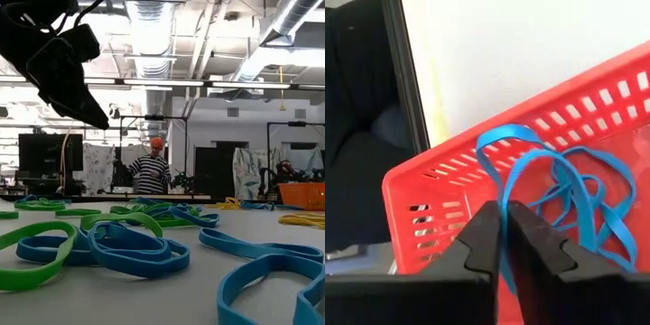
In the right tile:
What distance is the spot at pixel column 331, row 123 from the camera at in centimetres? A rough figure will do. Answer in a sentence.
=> The depth is 52 cm.
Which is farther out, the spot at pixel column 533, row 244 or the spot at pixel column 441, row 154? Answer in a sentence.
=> I'd go with the spot at pixel column 441, row 154.
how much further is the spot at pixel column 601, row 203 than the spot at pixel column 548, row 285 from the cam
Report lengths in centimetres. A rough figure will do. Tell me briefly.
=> Something like 8 cm.
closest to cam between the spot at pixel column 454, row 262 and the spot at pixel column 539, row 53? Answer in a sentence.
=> The spot at pixel column 454, row 262 is nearer the lens.
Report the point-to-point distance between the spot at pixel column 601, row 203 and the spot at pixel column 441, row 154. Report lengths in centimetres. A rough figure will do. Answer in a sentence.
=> I'd say 8 cm.
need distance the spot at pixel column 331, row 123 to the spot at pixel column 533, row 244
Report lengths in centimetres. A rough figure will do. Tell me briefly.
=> 55 cm
